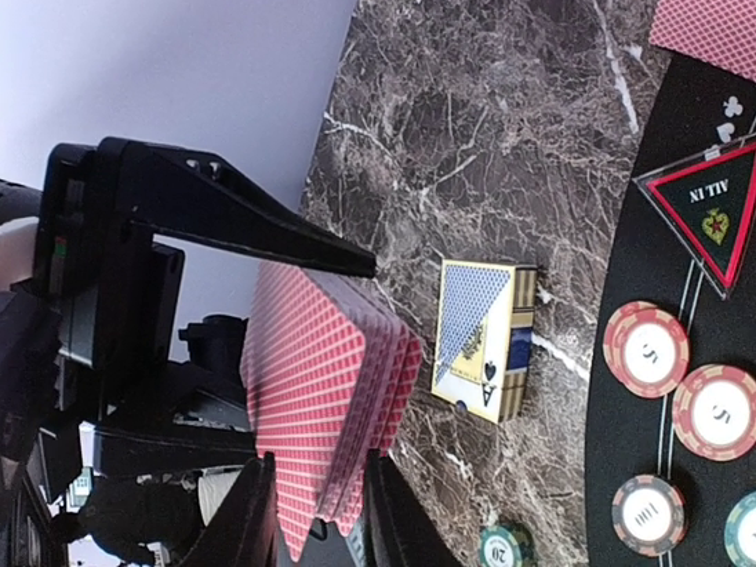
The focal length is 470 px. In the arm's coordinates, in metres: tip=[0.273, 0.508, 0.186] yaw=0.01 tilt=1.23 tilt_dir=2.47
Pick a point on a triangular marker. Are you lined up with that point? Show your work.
Triangular marker: pixel (711, 209)
Spot straight below the gripper: (319, 476)
Gap right in the image ≈ 0.029 m
Gap up in the image ≈ 0.073 m
Image right, in the arm's axes = (cos(yaw), sin(yaw)) = (cos(0.01), sin(0.01)) = (1.000, 0.010)
Image up, in the arm's axes = (-sin(yaw), cos(yaw)) = (-0.010, 1.000)
Move = gap right × image right + gap up × image up = 0.029 × (1.000, 0.010) + 0.073 × (-0.010, 1.000) = (0.028, 0.073) m
New position = tip + move = (0.273, 0.508) + (0.028, 0.073) = (0.301, 0.581) m
Distance to move = √(0.028² + 0.073²) = 0.078 m
Lined up (within 0.02 m)? 0.078 ≥ 0.02, so no
